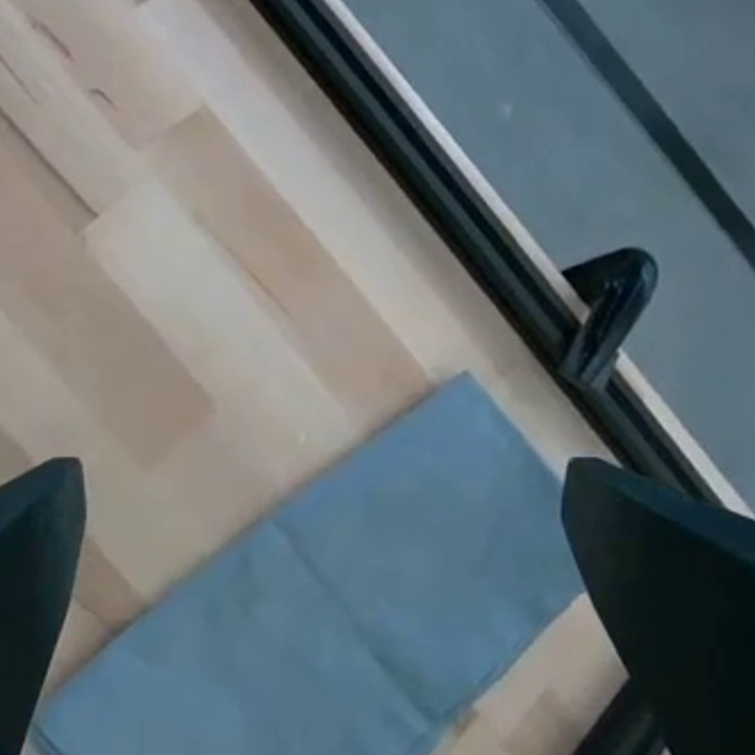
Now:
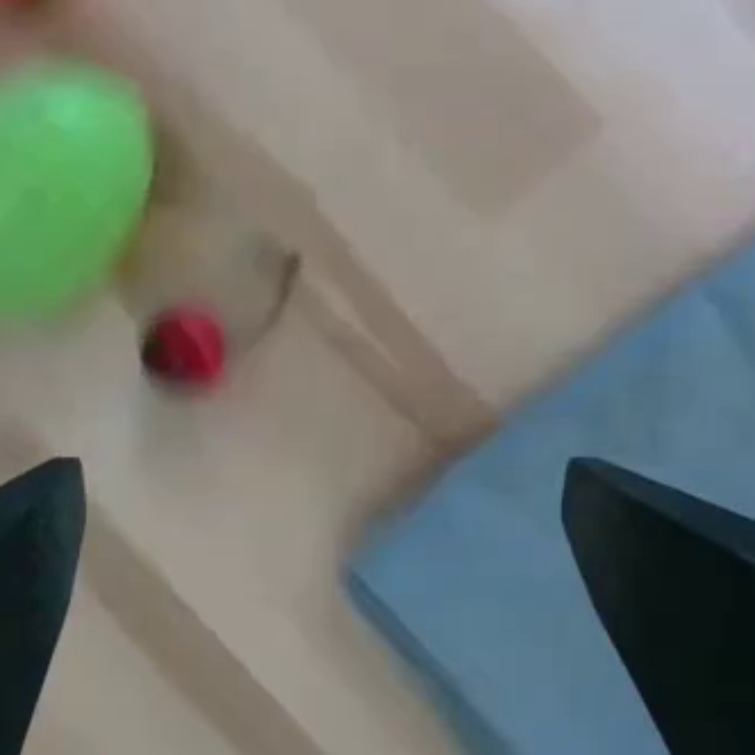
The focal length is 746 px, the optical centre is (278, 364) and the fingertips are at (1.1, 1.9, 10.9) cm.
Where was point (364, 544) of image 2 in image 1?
[47, 701]
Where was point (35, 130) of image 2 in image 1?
out of view
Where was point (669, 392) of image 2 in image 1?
[256, 587]
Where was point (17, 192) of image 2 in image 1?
out of view
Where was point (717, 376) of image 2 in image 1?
[284, 576]
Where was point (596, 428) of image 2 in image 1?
[213, 612]
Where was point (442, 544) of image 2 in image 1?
[108, 699]
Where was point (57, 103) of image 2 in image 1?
out of view
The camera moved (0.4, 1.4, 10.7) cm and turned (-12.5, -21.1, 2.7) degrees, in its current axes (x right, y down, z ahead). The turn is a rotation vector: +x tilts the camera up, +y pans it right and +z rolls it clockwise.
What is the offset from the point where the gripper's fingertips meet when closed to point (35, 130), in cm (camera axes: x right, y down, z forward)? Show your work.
Same point in image 1: out of view, so can't triangulate
Depth ≈ 16.8 cm
Right of the camera = (x − centre x) × depth ÷ focal length = (35 − 278) × 16.8 ÷ 746 = -5.5 cm
Down from the camera = (y − centre y) × depth ÷ focal length = (130 − 364) × 16.8 ÷ 746 = -5.3 cm
Offset = (right, down, depth) − fingertips = (-5.5, -5.3, 16.8) − (1.1, 1.9, 10.9) = (-6.6, -7.2, 5.9) cm
Would closing now pinch that exact spot? no
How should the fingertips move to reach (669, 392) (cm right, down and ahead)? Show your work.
Same point in image 1: (256, 587)
Lens distortion: small
With the camera's turn undone = (256, 587) rotated by (12.5, 21.1, -2.7) degrees = (544, 419)
Disparity in x = 544 − 669 = -125 px
Pixels from centre = 544 − 278 = 266 px
Depth = (focal length × move right − pixels from centre × move ahead) ÷ disparity = (746 × 0.4 − 266 × 10.7) ÷ (-125) = (298.4 − 2846.2) ÷ (-125) = -2547.8 ÷ (-125) = 20.4 cm
Right of the camera = (x − centre x) × depth ÷ focal length = (669 − 278) × 20.4 ÷ 746 = 10.7 cm
Down from the camera = (y − centre y) × depth ÷ focal length = (392 − 364) × 20.4 ÷ 746 = 0.8 cm
Offset = (right, down, depth) − fingertips = (10.7, 0.8, 20.4) − (1.1, 1.9, 10.9) = (9.6, -1.1, 9.5) cm
Would closing now pinch that exact spot? no
